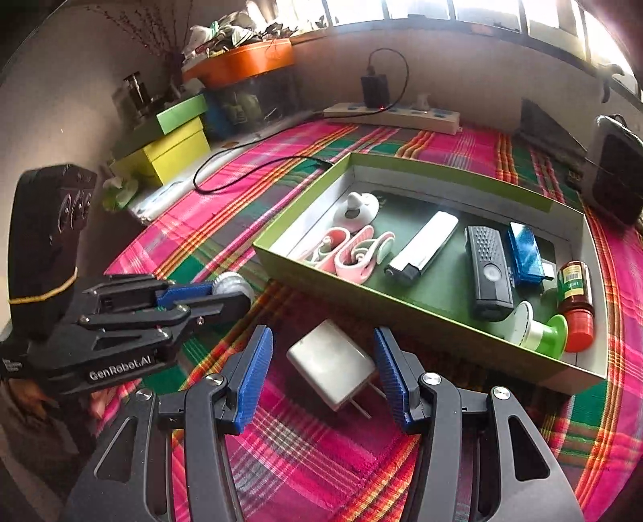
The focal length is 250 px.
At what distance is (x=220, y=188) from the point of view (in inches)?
12.29

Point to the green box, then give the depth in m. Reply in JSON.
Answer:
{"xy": [402, 305], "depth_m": 0.113}

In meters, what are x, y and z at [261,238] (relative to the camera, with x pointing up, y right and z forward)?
(0.022, -0.040, 0.166)

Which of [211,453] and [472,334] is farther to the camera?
[472,334]

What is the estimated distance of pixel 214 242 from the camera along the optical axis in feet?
0.783

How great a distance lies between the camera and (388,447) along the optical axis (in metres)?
0.100

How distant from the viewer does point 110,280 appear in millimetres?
137

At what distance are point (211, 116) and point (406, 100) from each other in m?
0.444

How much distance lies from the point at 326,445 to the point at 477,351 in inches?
3.65

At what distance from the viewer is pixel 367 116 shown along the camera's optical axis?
38.3 centimetres

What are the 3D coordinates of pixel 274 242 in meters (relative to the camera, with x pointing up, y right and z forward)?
(0.020, -0.033, 0.179)

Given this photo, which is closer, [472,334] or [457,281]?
[472,334]

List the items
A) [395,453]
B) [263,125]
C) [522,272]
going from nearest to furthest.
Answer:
[395,453] → [522,272] → [263,125]

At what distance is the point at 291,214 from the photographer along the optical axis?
0.616 ft

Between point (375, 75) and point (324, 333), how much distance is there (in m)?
0.447

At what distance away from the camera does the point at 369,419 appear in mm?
112

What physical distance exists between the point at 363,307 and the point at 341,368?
0.037 m

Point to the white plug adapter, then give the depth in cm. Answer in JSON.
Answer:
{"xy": [332, 363], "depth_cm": 11.8}

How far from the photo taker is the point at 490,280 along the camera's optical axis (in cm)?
12.2
